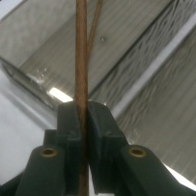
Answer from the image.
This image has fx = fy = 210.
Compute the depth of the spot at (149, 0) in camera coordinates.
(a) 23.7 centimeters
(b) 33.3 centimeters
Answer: (b) 33.3 centimeters
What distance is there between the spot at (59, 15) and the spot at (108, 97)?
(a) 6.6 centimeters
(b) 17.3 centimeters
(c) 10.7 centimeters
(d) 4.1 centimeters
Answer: (b) 17.3 centimeters
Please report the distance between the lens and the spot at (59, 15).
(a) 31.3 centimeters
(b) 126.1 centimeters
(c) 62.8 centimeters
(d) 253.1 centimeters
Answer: (a) 31.3 centimeters
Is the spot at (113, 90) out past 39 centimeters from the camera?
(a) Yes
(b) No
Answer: (b) No
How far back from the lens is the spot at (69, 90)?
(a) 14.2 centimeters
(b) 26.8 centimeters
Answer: (b) 26.8 centimeters
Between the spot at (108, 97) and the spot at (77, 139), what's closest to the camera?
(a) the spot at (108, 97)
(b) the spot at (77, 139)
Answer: (b) the spot at (77, 139)
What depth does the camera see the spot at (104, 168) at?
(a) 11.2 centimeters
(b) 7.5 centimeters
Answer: (b) 7.5 centimeters
